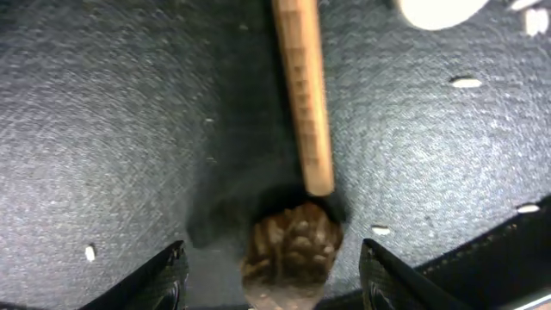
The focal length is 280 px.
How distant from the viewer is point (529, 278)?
0.10 meters

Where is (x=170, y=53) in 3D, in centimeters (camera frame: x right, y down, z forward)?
(-2.5, -2.4, 6.5)

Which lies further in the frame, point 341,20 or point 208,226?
point 208,226

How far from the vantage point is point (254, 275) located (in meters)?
0.09

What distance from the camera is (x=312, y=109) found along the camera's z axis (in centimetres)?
6.9

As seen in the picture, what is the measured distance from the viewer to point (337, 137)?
8.0cm

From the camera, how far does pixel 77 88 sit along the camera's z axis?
68 mm

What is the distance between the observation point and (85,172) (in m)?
0.08

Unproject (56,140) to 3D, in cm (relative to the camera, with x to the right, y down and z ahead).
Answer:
(-6.0, -0.4, 7.6)

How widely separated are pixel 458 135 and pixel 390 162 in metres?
0.02

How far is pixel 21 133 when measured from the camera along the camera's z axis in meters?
0.07

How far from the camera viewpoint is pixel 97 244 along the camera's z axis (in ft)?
0.32

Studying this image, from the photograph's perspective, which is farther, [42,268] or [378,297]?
[42,268]

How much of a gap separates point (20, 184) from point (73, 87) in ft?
0.13

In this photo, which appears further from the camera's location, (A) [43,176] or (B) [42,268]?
(B) [42,268]

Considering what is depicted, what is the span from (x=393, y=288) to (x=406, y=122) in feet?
0.14

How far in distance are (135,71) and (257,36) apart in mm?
31

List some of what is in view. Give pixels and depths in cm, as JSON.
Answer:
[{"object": "stick", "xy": [303, 95], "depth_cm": 6.7}]
